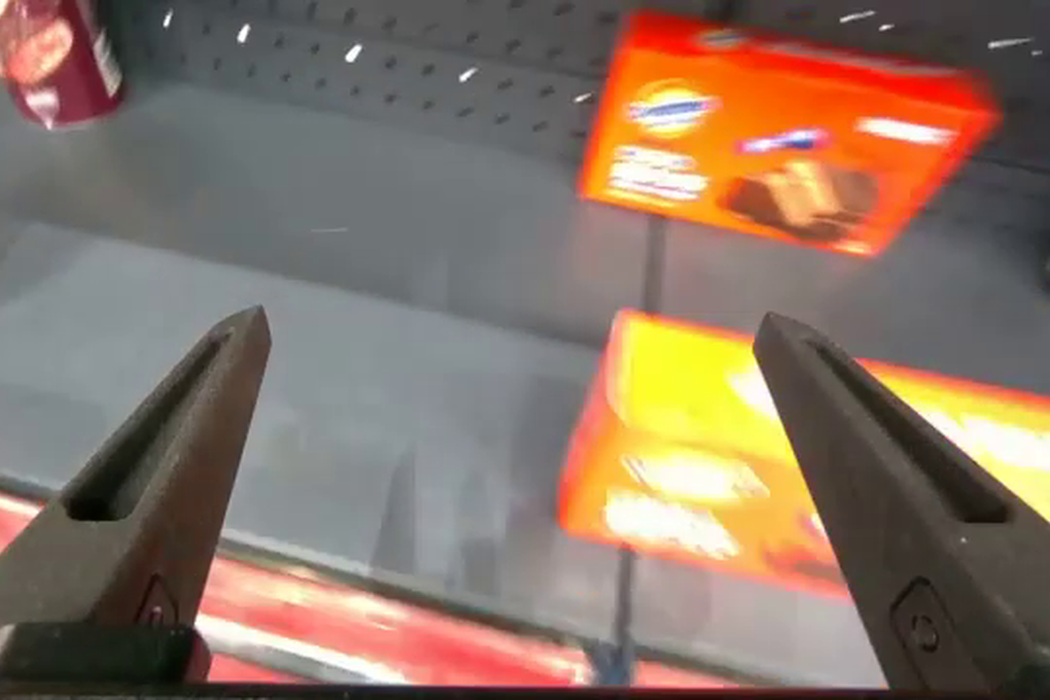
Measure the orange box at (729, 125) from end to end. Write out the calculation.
Actual size ≈ 19.4 cm
Endpoints: (602, 100), (951, 170)
Apparent size = √((951 − 602)² + (170 − 100)²) = 356 px
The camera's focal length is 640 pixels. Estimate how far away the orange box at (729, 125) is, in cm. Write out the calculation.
Distance from the camera = focal length × actual size / apparent size = 640 × 19.4 / 356 = 34.9 cm
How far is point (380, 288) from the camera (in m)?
0.359
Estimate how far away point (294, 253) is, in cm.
37.0
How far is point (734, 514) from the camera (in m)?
0.233
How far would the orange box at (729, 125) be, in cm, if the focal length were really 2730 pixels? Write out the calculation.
Distance from the camera = focal length × actual size / apparent size = 2730 × 19.4 / 356 = 148.8 cm
